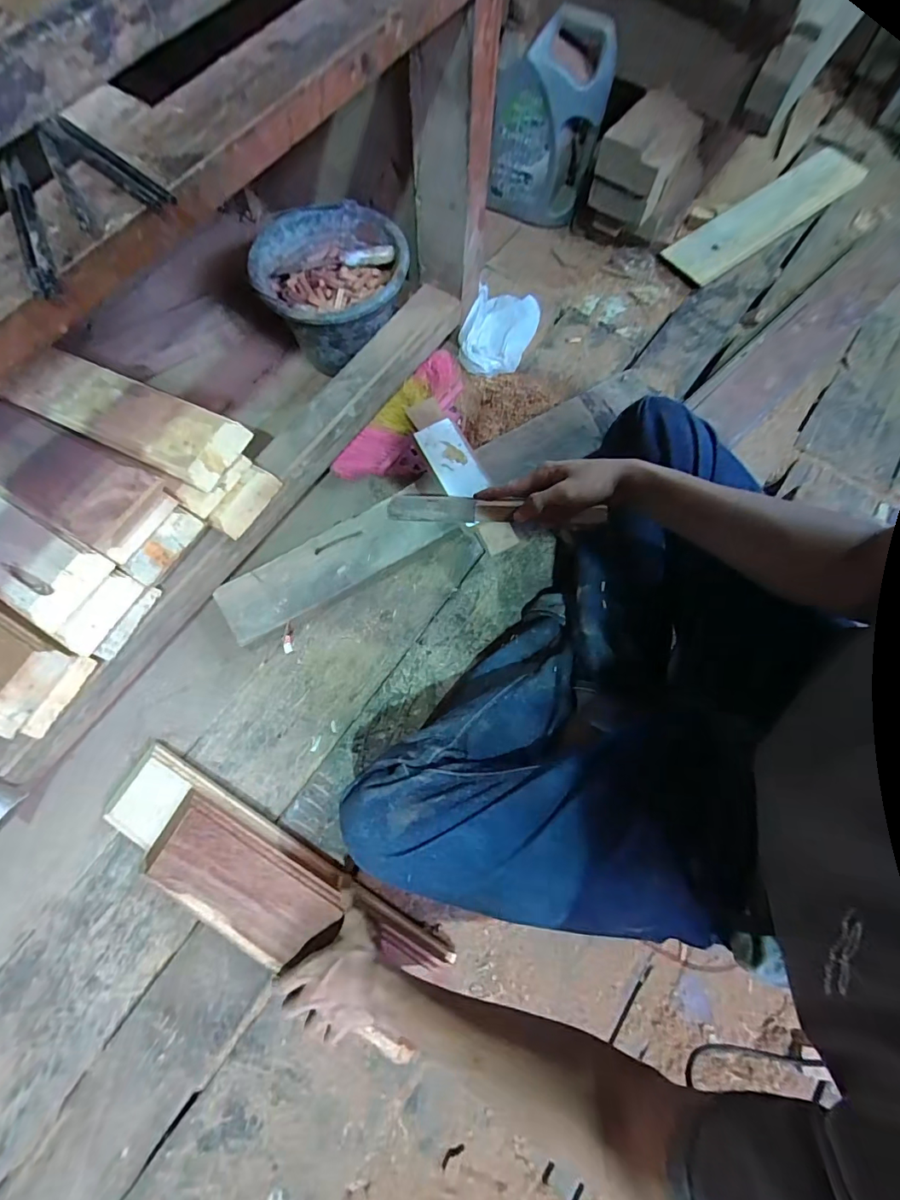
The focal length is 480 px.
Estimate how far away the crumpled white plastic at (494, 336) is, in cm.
87.3
